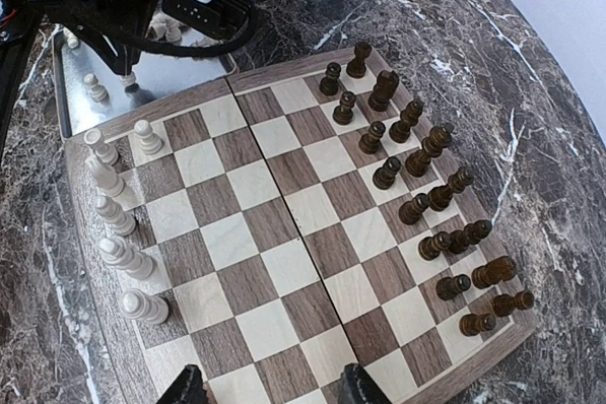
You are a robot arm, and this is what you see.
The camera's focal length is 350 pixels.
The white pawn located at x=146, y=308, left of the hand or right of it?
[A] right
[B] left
[B]
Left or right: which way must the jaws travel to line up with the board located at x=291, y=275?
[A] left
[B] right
[B]
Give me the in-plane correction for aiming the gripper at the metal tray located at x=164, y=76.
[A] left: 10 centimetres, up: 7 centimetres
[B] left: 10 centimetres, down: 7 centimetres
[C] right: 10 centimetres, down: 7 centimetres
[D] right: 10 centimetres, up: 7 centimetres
[A]
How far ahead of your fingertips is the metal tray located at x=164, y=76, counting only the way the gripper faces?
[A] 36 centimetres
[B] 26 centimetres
[B]
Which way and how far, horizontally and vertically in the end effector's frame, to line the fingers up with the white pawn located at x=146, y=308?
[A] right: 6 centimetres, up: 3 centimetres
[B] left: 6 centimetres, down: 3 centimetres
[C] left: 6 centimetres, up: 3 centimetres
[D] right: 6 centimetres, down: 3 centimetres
[B]
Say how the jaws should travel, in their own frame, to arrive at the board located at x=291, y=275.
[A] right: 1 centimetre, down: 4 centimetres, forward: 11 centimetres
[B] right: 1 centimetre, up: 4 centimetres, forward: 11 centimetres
[A]
